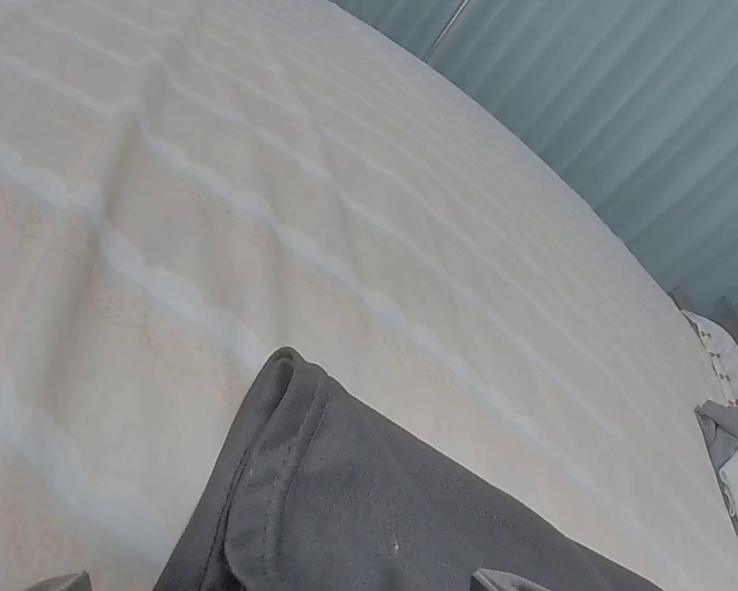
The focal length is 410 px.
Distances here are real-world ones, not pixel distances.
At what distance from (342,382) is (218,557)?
0.286ft

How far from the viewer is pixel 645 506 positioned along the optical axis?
28.3 centimetres

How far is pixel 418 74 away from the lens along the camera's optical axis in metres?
0.84

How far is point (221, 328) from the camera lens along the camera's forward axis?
0.483ft

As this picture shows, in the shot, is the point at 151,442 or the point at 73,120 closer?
the point at 151,442

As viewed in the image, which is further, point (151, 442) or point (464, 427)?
point (464, 427)

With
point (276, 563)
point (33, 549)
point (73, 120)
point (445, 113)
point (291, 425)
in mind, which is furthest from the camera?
point (445, 113)

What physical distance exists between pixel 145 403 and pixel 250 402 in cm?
3.6

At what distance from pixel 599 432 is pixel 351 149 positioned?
0.956ft

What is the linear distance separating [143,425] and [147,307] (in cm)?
4.6

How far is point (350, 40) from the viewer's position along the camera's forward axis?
0.72 metres

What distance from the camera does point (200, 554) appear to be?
0.299 feet

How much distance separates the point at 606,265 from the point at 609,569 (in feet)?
2.11

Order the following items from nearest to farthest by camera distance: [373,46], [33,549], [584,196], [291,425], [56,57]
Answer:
[33,549]
[291,425]
[56,57]
[373,46]
[584,196]

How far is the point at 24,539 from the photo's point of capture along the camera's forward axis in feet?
0.21

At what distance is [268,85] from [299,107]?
0.04 m

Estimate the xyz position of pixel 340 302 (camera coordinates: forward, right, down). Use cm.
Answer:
(20.0, -1.3, 0.3)

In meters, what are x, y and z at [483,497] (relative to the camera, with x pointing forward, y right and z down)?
(0.169, 0.054, 0.086)

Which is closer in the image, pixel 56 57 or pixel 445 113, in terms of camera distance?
pixel 56 57

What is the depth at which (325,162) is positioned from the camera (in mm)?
291

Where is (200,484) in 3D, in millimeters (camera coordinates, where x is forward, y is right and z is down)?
(105, -48, 55)

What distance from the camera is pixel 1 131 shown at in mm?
144

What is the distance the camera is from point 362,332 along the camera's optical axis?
0.639 ft
